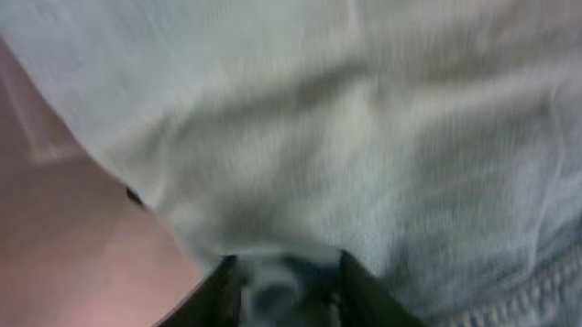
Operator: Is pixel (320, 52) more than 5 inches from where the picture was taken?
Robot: Yes
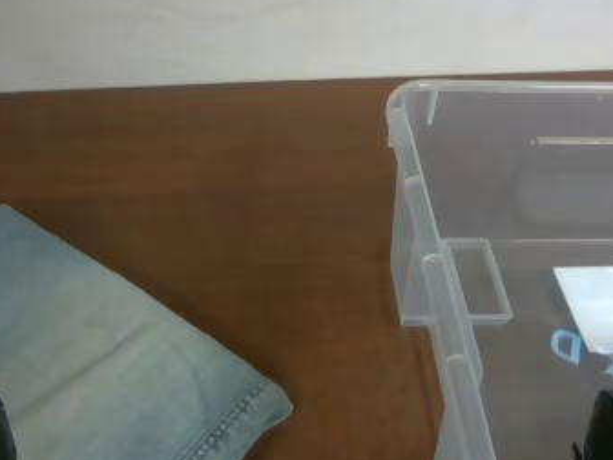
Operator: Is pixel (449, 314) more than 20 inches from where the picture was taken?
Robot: No
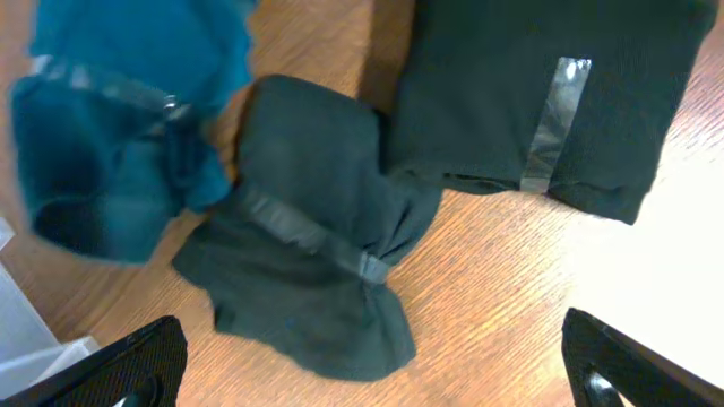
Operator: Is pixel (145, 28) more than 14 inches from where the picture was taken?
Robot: No
